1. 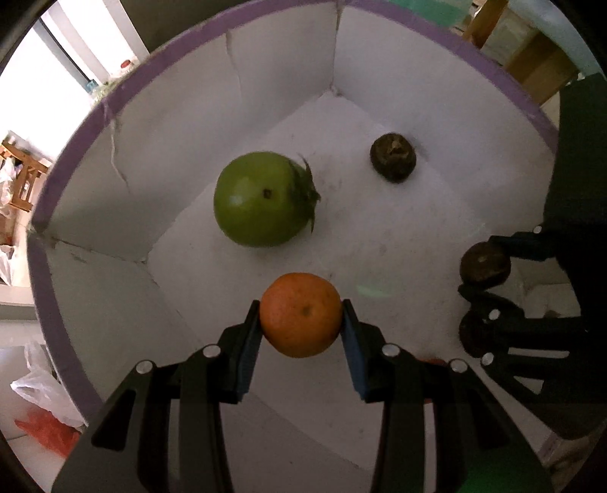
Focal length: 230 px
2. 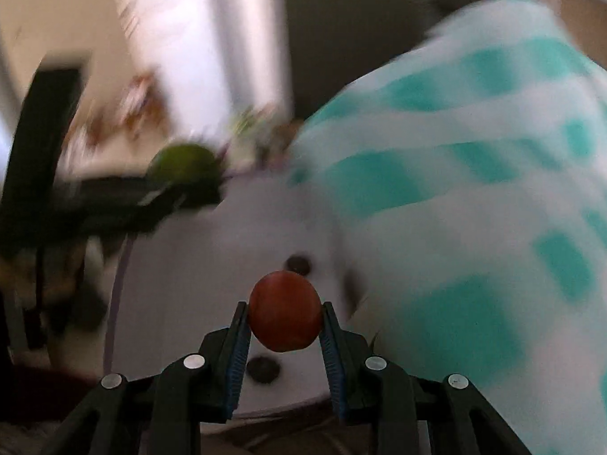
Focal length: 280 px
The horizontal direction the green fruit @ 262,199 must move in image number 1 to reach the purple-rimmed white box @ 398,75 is right.
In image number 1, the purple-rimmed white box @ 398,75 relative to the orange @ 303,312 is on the right.
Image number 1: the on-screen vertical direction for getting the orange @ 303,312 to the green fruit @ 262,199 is up
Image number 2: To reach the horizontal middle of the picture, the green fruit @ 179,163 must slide right.
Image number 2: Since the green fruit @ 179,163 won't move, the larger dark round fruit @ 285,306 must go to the left in the image to meet it.
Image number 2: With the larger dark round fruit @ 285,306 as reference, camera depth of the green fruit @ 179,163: farther.
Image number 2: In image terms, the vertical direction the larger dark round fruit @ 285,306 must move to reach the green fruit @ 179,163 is up.
